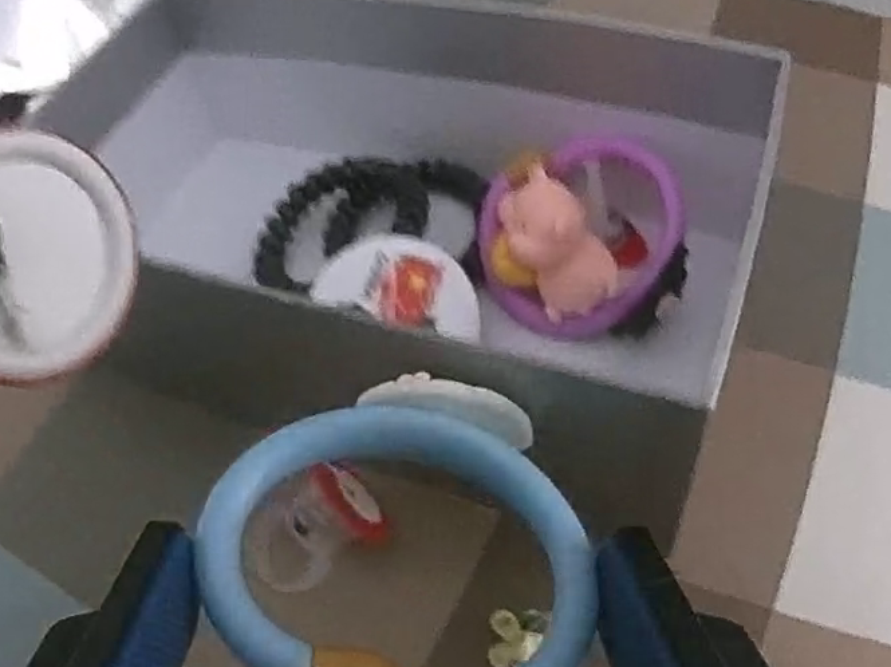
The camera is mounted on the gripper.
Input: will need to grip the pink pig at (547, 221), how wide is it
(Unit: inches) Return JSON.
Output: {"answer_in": 0.7}
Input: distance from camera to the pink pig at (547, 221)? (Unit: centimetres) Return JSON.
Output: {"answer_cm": 18.8}
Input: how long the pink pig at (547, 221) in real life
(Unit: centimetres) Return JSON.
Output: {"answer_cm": 3.4}
